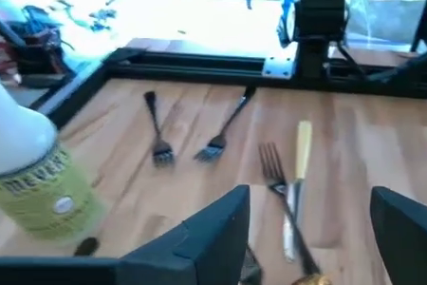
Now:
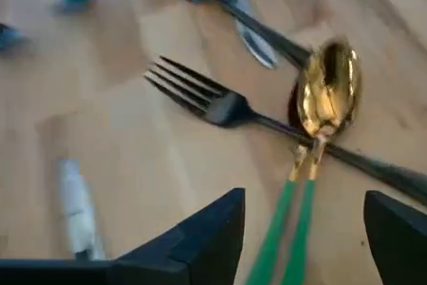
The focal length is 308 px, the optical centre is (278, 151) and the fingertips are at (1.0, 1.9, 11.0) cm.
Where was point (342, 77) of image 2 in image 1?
out of view
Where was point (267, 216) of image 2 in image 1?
out of view
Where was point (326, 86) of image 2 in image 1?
out of view
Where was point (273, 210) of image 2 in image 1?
out of view
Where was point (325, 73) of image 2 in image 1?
out of view
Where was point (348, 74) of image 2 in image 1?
out of view
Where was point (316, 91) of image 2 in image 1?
out of view
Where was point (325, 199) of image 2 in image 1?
out of view
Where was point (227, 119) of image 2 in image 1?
[246, 279]
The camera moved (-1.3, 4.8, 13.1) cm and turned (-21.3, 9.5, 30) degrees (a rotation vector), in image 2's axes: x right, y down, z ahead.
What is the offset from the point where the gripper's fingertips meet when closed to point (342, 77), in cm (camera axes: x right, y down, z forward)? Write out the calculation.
In image 1: out of view, so can't triangulate
Depth ≈ 17.8 cm
Right of the camera = (x - centre x) · depth / focal length = (342 - 278) · 17.8 / 308 = 3.7 cm
Down from the camera = (y - centre y) · depth / focal length = (77 - 151) · 17.8 / 308 = -4.3 cm
Offset = (right, down, depth) - fingertips = (3.7, -4.3, 17.8) - (1.0, 1.9, 11.0) = (2.7, -6.2, 6.8) cm
Would closing now pinch that exact spot? no
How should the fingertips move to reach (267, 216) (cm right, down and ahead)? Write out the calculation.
In image 1: out of view, so can't triangulate
Depth ≈ 17.1 cm
Right of the camera = (x - centre x) · depth / focal length = (267 - 278) · 17.1 / 308 = -0.6 cm
Down from the camera = (y - centre y) · depth / focal length = (216 - 151) · 17.1 / 308 = 3.6 cm
Offset = (right, down, depth) - fingertips = (-0.6, 3.6, 17.1) - (1.0, 1.9, 11.0) = (-1.6, 1.7, 6.1) cm
Would closing now pinch that exact spot? no
